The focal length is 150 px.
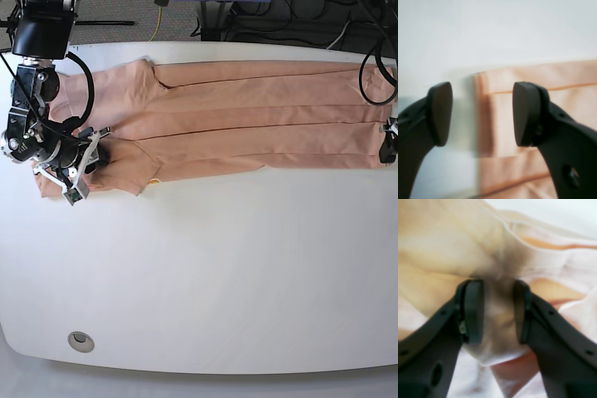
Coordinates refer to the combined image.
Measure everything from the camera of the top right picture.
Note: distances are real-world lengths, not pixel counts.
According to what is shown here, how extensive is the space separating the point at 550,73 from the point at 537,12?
0.069 meters

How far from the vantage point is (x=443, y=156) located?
0.144m

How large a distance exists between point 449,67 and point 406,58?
0.142ft

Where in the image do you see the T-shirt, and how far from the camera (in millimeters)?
(583,97), 171 millimeters

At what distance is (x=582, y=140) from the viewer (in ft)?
0.210

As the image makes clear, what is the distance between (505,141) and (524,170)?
39mm

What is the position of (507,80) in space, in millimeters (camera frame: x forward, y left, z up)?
(153, -10, 19)

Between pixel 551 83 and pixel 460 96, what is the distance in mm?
97

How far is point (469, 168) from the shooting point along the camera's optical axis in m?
0.146

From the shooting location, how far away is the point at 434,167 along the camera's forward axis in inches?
5.57

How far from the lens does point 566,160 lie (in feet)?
0.239

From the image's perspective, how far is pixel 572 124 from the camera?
0.232ft

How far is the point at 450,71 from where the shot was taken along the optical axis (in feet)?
0.489

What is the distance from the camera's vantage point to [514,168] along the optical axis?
154mm

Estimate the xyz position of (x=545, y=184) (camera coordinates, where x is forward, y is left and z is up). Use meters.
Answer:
(0.155, -0.048, -0.087)

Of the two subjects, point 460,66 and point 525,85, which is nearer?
point 525,85

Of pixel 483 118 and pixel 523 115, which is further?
pixel 483 118
